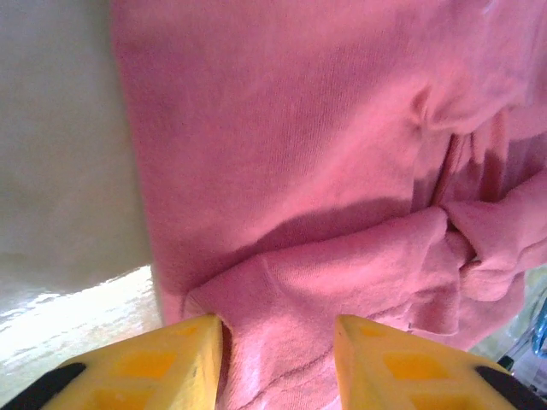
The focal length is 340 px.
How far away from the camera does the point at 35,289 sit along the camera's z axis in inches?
3.39

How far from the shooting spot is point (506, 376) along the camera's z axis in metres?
0.060

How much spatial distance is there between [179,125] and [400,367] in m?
0.079

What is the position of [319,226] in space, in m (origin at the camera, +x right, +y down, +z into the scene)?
(0.018, 0.009, 0.130)

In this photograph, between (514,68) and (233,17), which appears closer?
(233,17)

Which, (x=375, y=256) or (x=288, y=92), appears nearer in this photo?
(x=288, y=92)

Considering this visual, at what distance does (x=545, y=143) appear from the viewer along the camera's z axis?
0.667 ft

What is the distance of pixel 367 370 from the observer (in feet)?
0.206

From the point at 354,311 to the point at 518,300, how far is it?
17.6cm

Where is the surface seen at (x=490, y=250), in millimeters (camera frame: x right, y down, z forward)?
(103, 22, 159)

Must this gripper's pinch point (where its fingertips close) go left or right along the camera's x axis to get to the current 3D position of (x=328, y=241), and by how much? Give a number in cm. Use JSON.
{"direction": "right", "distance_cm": 2.0}

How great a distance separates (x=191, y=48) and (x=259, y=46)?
0.020 metres

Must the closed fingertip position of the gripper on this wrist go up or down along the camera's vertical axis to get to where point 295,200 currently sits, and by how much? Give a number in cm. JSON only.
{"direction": "up", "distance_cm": 3.1}

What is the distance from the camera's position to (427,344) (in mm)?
71

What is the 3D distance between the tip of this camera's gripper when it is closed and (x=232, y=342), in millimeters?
17

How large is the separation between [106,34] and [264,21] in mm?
40

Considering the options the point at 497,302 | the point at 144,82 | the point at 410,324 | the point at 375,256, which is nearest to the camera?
the point at 144,82

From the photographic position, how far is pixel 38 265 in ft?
0.277

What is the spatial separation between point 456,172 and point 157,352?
0.160 m

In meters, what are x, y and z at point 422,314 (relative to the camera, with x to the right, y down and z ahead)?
(0.075, 0.055, 0.168)

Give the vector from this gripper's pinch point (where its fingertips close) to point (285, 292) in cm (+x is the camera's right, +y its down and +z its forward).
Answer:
(0.3, 0.0, 1.8)

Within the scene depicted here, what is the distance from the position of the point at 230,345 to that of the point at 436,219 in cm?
11.0

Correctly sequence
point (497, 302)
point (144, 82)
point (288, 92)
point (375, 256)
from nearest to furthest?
point (144, 82) → point (288, 92) → point (375, 256) → point (497, 302)

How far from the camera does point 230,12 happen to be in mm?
84

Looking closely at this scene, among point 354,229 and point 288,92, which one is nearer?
point 288,92

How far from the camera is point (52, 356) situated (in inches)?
3.78

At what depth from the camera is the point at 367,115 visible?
0.388ft
